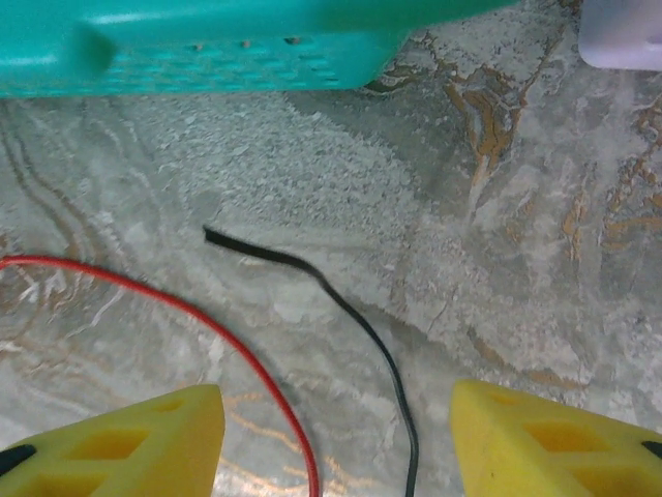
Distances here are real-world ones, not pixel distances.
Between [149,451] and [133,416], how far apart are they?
1.4 centimetres

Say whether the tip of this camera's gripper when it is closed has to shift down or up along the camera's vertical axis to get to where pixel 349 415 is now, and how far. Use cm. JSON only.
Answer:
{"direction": "down", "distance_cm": 2.1}

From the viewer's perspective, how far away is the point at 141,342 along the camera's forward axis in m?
0.148

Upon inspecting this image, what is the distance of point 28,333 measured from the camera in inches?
6.08

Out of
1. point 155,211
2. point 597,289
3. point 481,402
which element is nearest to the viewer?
point 481,402

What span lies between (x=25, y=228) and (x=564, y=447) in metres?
0.188

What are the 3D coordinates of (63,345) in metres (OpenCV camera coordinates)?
(-0.102, 0.037, 0.152)

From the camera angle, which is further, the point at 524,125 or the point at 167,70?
the point at 524,125

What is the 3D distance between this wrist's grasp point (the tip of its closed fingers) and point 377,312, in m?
0.047

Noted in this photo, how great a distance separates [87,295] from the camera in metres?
0.151

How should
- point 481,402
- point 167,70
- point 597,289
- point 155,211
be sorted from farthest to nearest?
point 155,211 → point 597,289 → point 167,70 → point 481,402

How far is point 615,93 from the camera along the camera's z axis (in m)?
0.127

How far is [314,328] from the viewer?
0.139m

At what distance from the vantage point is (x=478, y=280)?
132 mm

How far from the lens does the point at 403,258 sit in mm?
135

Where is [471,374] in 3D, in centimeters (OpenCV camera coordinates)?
(4.5, 4.1, 13.1)

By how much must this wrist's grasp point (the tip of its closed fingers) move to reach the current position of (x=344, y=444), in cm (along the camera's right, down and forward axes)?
(0.3, 3.1, 4.3)

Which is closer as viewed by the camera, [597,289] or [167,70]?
[167,70]

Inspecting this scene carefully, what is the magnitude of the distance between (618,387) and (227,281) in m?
0.132

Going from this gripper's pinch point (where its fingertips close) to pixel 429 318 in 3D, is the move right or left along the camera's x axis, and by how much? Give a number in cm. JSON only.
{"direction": "right", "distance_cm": 3.1}

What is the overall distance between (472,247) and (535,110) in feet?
0.162

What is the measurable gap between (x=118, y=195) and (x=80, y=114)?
1.41 inches

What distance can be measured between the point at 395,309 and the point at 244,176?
2.76 inches

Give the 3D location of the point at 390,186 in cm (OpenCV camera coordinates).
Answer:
(2.0, -2.1, 13.7)

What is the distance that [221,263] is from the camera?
0.474 feet

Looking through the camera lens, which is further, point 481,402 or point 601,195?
point 601,195

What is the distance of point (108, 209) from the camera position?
0.151m
